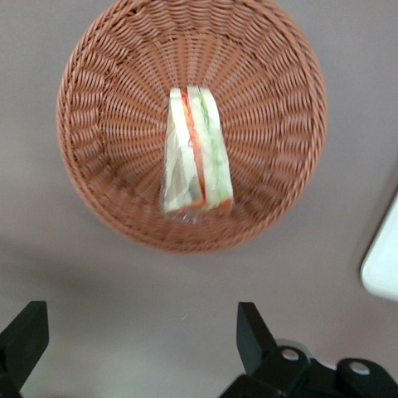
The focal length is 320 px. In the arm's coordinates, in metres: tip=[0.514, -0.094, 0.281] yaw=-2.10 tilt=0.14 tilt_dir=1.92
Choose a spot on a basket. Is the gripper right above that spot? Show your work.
Basket: pixel (91, 166)
Spot straight below the gripper: (172, 204)
Offset right in the image ≈ -0.102 m
Offset up in the image ≈ 0.033 m
Image right, in the arm's axes = (cos(yaw), sin(yaw)) = (cos(-2.10), sin(-2.10)) = (-0.505, -0.863)
Image up, in the arm's axes = (-sin(yaw), cos(yaw)) = (0.863, -0.505)
Move = offset right × image right + offset up × image up = -0.102 × (-0.505, -0.863) + 0.033 × (0.863, -0.505) = (0.080, 0.071) m
New position = tip + move = (0.514, -0.094) + (0.080, 0.071) = (0.594, -0.023) m
Length of the move = √(0.080² + 0.071²) = 0.107 m
Lined up (within 0.02 m)? 0.107 ≥ 0.02, so no
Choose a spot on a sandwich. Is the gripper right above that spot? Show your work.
Sandwich: pixel (195, 154)
Spot straight below the gripper: (172, 204)
Offset right in the image ≈ 0.024 m
Offset up in the image ≈ 0.056 m
Image right, in the arm's axes = (cos(yaw), sin(yaw)) = (cos(-2.10), sin(-2.10)) = (-0.505, -0.863)
Image up, in the arm's axes = (-sin(yaw), cos(yaw)) = (0.863, -0.505)
Move = offset right × image right + offset up × image up = 0.024 × (-0.505, -0.863) + 0.056 × (0.863, -0.505) = (0.036, -0.049) m
New position = tip + move = (0.514, -0.094) + (0.036, -0.049) = (0.550, -0.143) m
Length of the move = √(0.036² + (-0.049)²) = 0.061 m
Lined up (within 0.02 m)? 0.061 ≥ 0.02, so no
